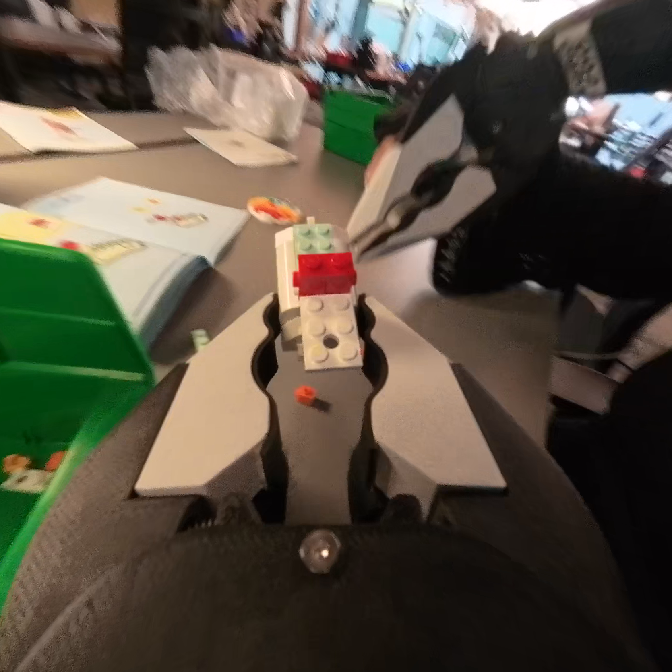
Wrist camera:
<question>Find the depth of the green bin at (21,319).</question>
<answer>I'd say 0.108m.</answer>
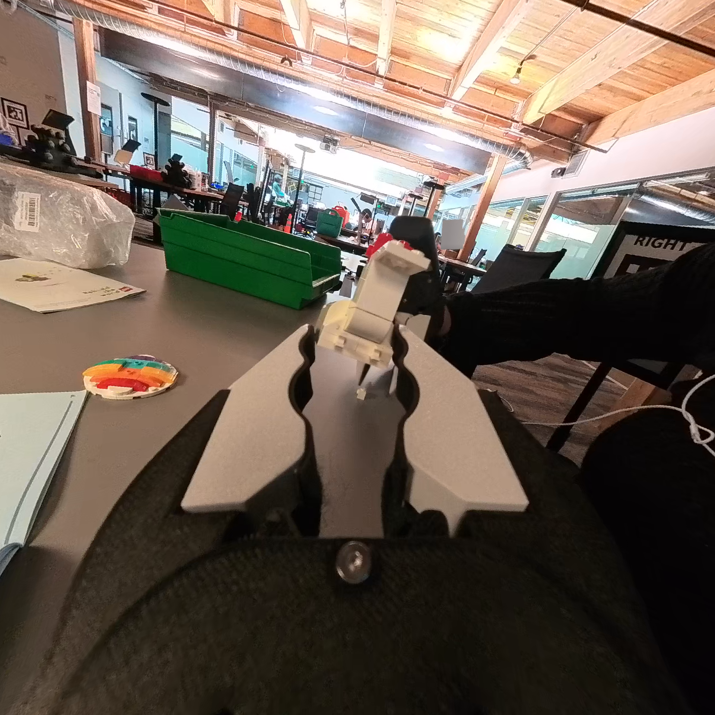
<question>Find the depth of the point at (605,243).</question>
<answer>I'd say 4.522m.</answer>
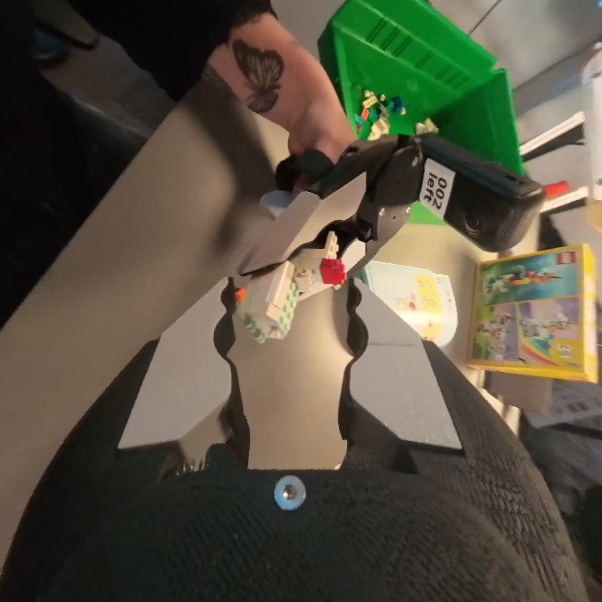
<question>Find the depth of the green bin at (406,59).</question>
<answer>I'd say 0.350m.</answer>
